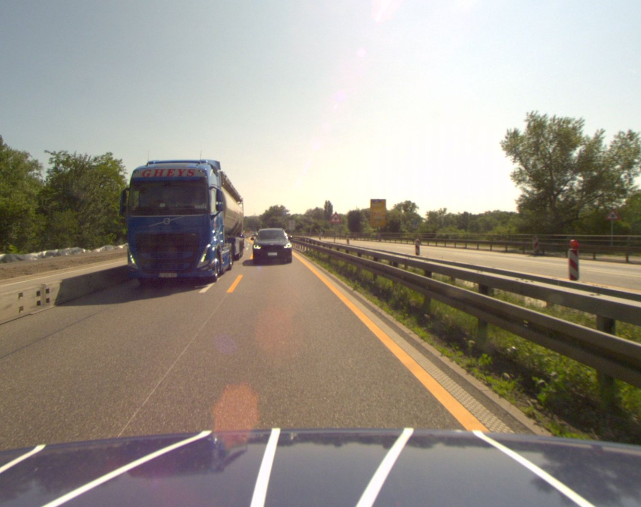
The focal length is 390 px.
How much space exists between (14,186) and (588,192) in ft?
302

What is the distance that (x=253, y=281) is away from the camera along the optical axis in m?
12.9

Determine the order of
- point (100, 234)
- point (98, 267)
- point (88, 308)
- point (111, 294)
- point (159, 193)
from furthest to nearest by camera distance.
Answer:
point (100, 234), point (98, 267), point (159, 193), point (111, 294), point (88, 308)

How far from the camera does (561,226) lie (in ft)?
119

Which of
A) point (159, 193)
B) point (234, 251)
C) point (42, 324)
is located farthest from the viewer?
point (234, 251)

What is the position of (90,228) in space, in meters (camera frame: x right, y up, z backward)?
(-20.52, 2.23, -32.41)

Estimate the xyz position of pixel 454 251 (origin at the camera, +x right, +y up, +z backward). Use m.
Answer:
(11.00, 0.27, -34.99)

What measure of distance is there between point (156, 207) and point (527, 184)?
3826 centimetres

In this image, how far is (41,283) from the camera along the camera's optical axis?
42.9 feet

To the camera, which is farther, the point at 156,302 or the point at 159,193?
the point at 159,193

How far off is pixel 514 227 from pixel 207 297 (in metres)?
36.4

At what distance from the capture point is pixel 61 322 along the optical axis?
721 cm

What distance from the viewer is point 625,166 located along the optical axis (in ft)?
101

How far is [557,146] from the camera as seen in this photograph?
35.8 metres

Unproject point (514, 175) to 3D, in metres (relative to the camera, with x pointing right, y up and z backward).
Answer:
(18.85, 7.84, -41.42)

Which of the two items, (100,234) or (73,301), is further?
(100,234)

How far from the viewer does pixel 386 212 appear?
7495cm

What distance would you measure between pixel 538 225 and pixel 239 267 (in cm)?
2986

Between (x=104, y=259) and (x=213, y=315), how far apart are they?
18.0 metres

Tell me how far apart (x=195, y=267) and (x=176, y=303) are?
1742mm

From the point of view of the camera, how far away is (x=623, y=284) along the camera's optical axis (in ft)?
49.0

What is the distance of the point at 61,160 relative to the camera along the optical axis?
113 feet

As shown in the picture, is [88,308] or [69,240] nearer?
[88,308]
